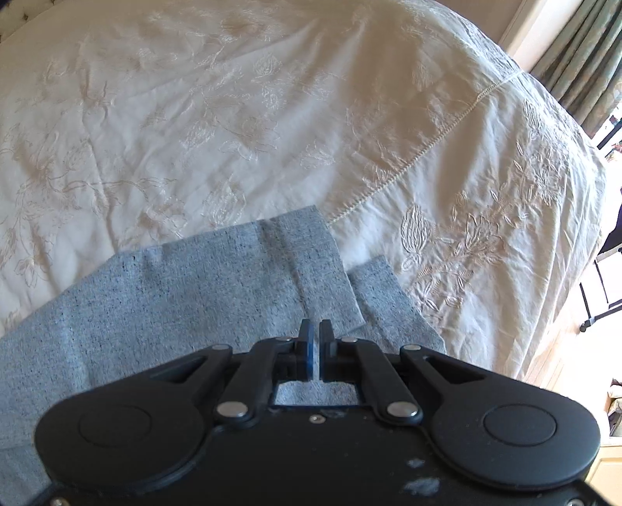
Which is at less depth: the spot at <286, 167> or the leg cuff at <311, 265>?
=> the leg cuff at <311, 265>
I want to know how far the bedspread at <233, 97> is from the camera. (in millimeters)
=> 355mm, roughly.
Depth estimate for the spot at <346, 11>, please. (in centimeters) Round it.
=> The camera is 45cm from the spot at <346, 11>.
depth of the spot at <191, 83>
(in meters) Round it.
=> The depth is 0.36m.
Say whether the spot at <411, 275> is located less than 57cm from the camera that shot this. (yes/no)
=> yes
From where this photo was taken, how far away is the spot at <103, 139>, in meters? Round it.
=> The camera is 0.29m from the spot at <103, 139>.
